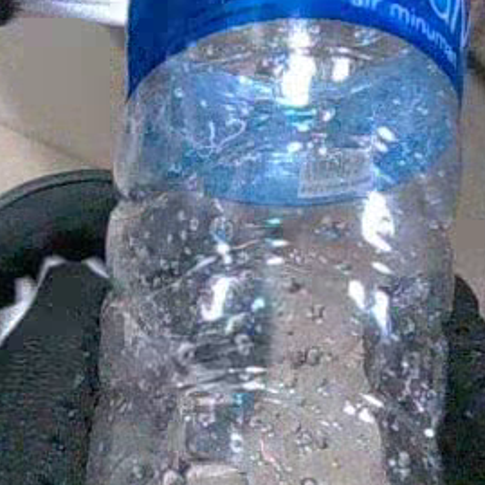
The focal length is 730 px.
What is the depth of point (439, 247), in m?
0.082
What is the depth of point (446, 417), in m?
0.073
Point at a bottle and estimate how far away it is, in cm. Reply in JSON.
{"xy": [276, 267], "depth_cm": 7.4}
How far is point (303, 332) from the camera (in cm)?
7.1
